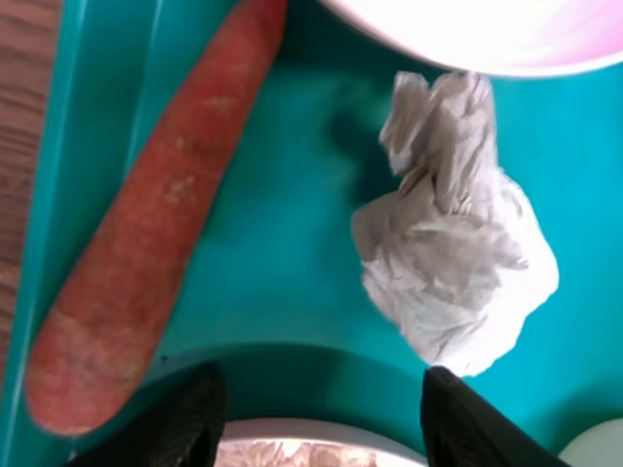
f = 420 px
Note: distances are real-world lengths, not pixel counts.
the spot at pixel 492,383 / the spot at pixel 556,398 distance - 2.6cm
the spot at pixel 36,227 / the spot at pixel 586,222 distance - 16.1cm
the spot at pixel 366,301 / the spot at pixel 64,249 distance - 8.8cm
